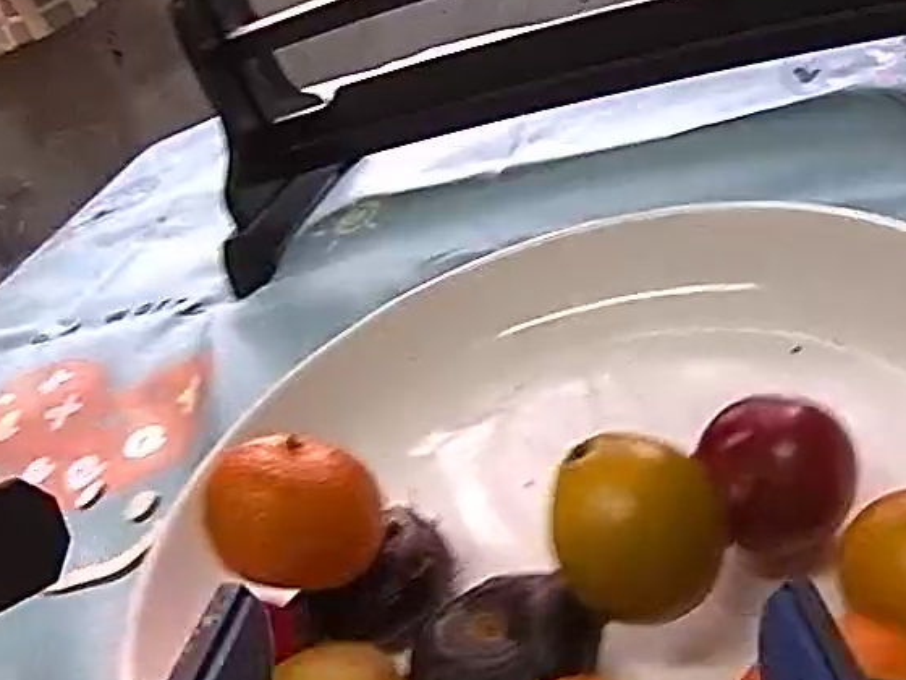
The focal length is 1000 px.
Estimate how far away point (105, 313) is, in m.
0.52
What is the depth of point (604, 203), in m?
0.42
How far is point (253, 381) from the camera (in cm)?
39.0
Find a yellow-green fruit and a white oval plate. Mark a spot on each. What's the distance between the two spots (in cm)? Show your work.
Yellow-green fruit: at (638, 527), depth ≈ 20.0 cm
White oval plate: at (696, 298), depth ≈ 31.6 cm
Offset in the image plane ≈ 6.2 cm
Depth offset = 31.6 - 20.0 = 11.6 cm
Total distance = √(offset in the image plane² + depth offset²) = √(6.2² + 11.6²) = 13.2 cm
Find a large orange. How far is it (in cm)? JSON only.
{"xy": [293, 509], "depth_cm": 22.5}
